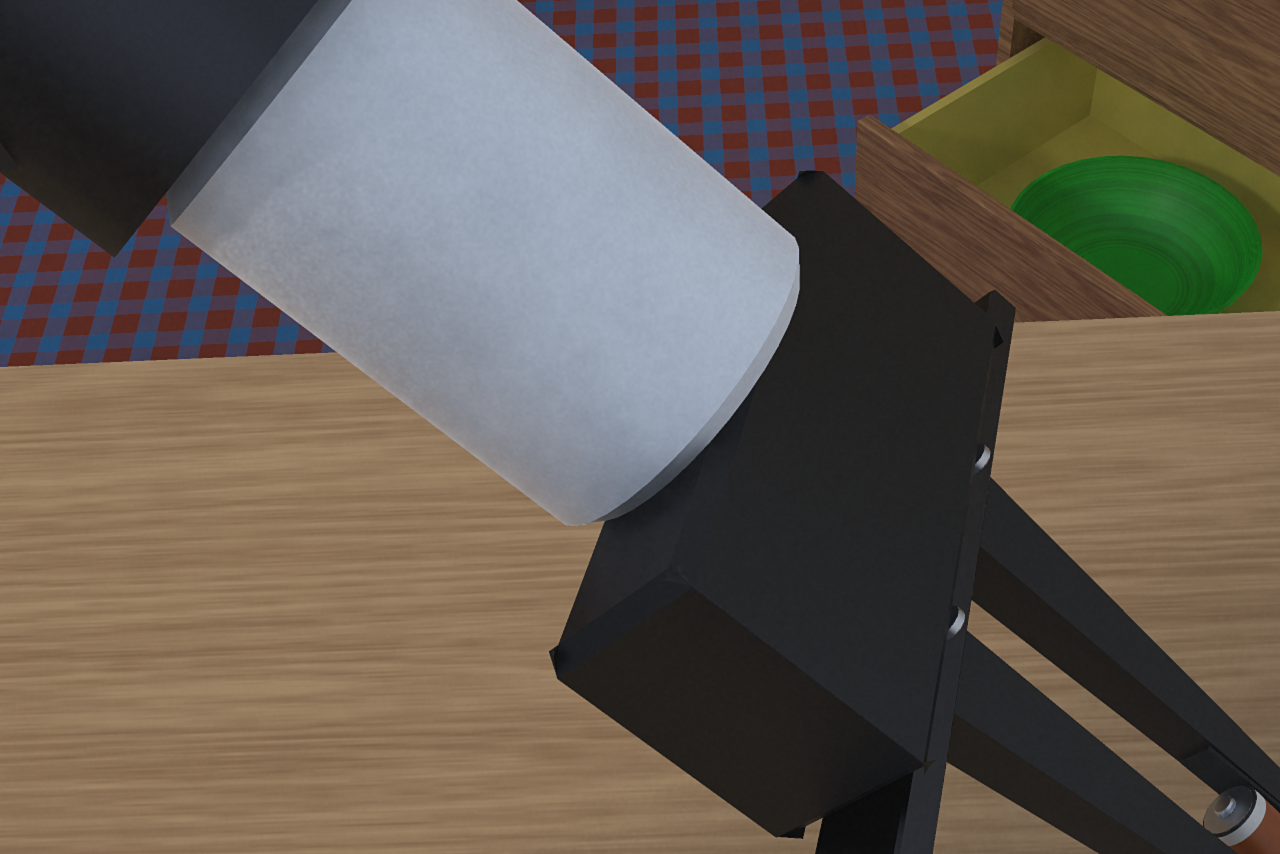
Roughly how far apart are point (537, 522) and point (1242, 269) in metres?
0.951

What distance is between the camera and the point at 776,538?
0.226 meters

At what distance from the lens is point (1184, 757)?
11.39 inches

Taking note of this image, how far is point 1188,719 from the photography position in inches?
11.22

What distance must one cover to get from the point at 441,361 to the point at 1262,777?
0.156 m

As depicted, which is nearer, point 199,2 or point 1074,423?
point 199,2

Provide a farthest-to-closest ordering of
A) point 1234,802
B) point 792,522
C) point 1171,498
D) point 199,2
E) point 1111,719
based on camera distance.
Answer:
point 1171,498 > point 1111,719 > point 1234,802 > point 792,522 > point 199,2

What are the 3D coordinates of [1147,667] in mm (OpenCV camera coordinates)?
(80, 38, 285)

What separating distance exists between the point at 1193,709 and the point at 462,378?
136 mm

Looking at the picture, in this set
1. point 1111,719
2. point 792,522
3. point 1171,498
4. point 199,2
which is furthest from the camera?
point 1171,498

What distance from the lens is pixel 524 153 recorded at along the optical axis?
0.218 metres

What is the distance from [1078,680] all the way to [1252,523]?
0.731ft

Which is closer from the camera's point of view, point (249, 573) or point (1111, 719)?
point (1111, 719)

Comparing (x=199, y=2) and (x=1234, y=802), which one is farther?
(x=1234, y=802)

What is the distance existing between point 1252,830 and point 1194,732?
0.056 feet

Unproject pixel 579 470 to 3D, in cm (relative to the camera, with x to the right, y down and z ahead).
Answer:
(-0.8, 0.6, 23.2)

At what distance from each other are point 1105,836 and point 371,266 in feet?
0.443

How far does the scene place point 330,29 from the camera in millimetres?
210

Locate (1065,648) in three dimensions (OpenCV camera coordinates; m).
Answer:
(0.066, 0.034, 0.280)

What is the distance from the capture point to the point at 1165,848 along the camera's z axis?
0.264m

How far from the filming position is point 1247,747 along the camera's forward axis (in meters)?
0.293

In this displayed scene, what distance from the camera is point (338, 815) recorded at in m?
0.443

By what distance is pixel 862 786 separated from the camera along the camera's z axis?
22.8 cm
